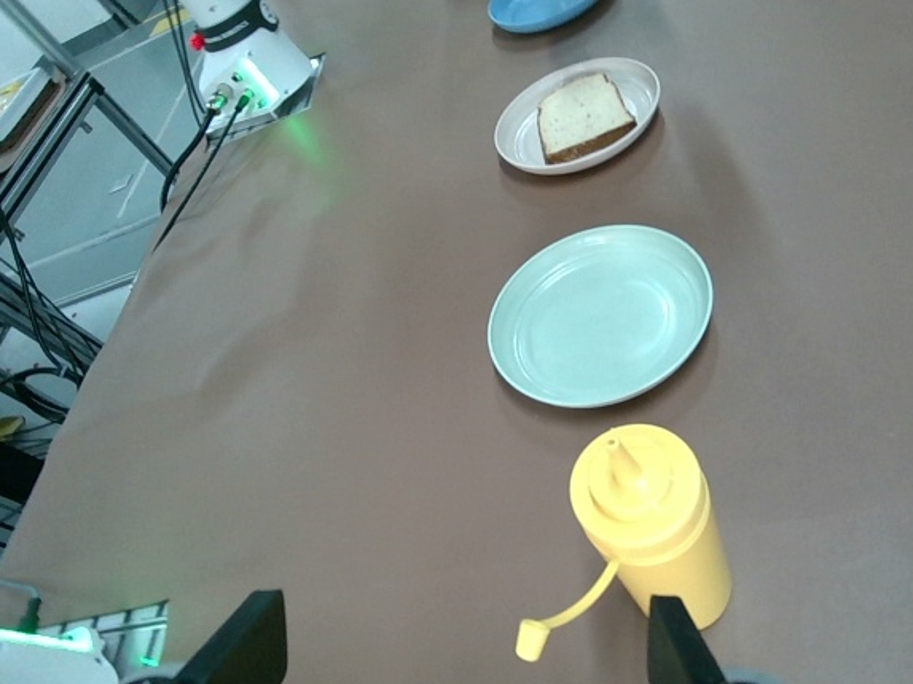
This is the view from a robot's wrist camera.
Q1. If the yellow squeeze bottle at pixel (655, 526) were pushed to the left in the image, would it end up nearer the photo's centre?
A. no B. yes
A1. B

Q2. If the camera swivels sideways, in which direction, left or right, is the mint green plate at pixel (601, 314) lost before it is ever centred?
A. left B. right
A2. A

